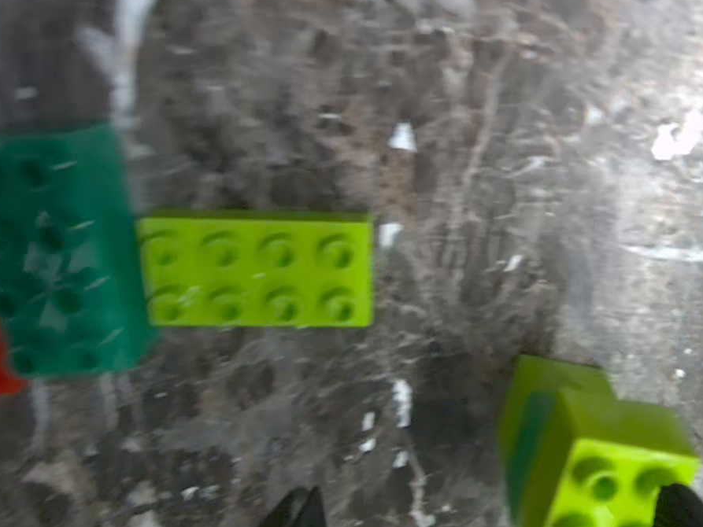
Camera-to-point at (103, 115) range?
Answer: It's 16.7 centimeters away.
How far is the point at (197, 475) from where the picture was taken?
Answer: Estimated at 21.1 centimeters.
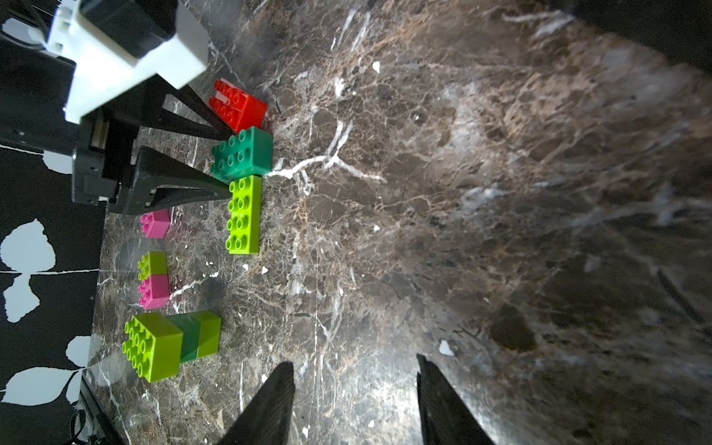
Camera-to-point at (482, 170) range?
Answer: It's 11.8 centimeters away.
How far is the point at (256, 165) from where the picture was taken?
Answer: Estimated at 20.5 centimeters.
